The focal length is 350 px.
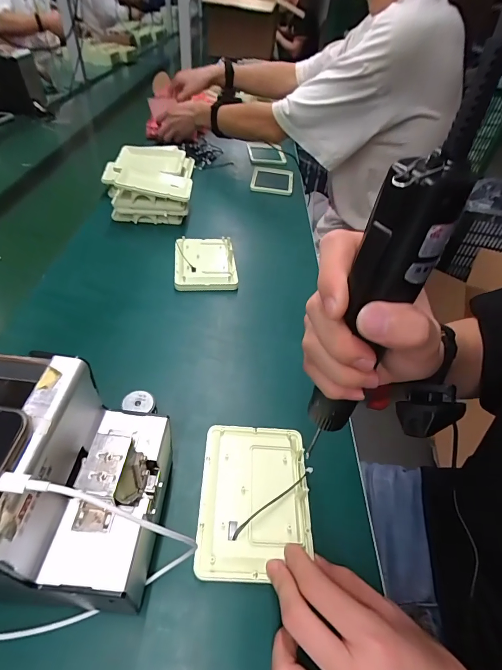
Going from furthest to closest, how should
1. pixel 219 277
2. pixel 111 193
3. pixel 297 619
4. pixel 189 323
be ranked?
1. pixel 111 193
2. pixel 219 277
3. pixel 189 323
4. pixel 297 619

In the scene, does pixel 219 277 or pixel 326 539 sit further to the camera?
pixel 219 277

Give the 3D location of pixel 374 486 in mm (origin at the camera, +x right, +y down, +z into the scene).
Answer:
(180, 220, 504)

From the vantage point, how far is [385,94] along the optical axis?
2.245ft

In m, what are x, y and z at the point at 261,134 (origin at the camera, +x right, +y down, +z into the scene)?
(0.025, -0.464, 0.809)

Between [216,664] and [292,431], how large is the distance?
19.5 cm

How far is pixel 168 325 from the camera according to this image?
1.548 feet

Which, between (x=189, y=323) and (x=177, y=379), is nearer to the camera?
(x=177, y=379)

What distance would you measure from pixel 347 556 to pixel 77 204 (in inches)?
44.37

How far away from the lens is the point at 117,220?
0.661m

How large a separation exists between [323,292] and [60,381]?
7.07 inches

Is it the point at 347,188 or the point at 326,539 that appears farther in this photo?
the point at 347,188

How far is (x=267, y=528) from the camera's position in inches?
11.62

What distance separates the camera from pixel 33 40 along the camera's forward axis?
5.998ft

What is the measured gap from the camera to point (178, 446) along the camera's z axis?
0.363 metres

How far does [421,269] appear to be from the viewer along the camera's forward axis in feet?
0.571

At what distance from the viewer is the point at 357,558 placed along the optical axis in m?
0.292

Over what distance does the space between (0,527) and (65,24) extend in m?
1.798

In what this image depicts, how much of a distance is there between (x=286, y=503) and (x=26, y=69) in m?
1.390

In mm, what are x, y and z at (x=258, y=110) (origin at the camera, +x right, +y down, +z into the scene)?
(16, -501, 778)

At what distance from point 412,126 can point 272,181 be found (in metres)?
0.312

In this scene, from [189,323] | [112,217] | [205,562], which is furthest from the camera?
[112,217]

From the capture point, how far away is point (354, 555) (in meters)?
0.294
